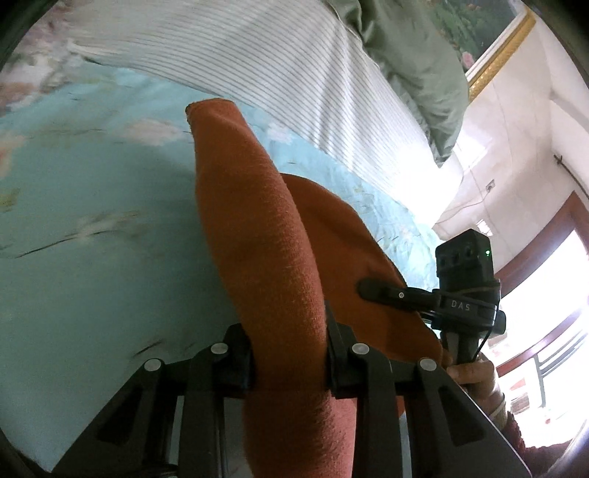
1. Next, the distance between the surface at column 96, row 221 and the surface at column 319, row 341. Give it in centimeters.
~18.9 centimetres.
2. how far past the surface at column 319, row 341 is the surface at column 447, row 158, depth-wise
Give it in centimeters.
~50.0 centimetres.
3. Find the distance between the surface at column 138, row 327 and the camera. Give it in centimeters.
~12.5 centimetres.
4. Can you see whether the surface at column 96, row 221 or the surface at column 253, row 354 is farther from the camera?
The surface at column 96, row 221.
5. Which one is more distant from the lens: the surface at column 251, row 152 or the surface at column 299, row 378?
The surface at column 251, row 152.
